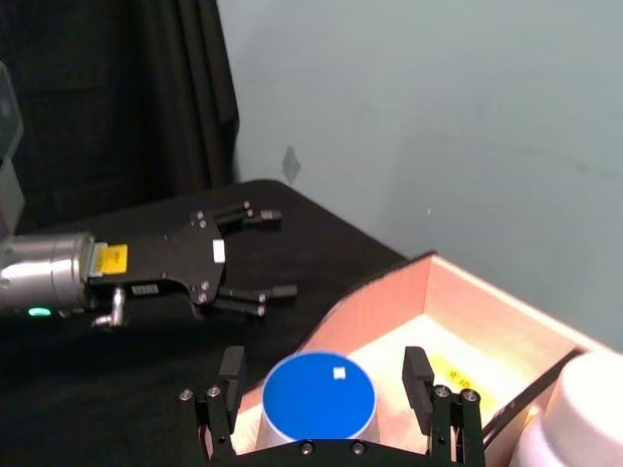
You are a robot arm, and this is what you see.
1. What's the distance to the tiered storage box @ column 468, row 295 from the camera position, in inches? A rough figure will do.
11 in
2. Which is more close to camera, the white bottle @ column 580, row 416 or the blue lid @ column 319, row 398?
the white bottle
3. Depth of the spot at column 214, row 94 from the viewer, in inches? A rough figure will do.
34 in
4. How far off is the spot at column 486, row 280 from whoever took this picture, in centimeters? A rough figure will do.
45 cm
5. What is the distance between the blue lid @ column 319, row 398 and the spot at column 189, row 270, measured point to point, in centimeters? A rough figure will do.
15 cm
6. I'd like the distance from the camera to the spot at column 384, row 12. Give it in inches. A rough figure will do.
18 in
